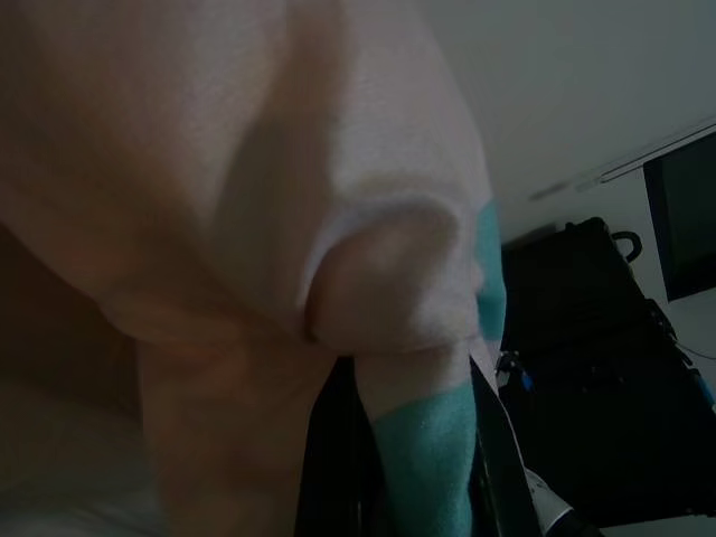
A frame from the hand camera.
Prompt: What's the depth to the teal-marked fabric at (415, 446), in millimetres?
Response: The depth is 66 mm.

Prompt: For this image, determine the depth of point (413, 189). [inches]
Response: About 3 in.

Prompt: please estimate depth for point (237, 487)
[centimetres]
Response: Roughly 11 cm.

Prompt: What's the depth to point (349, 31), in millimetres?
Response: Around 73 mm.

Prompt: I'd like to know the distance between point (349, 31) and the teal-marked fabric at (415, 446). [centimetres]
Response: That's roughly 6 cm.

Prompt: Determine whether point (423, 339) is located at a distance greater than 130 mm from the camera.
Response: no

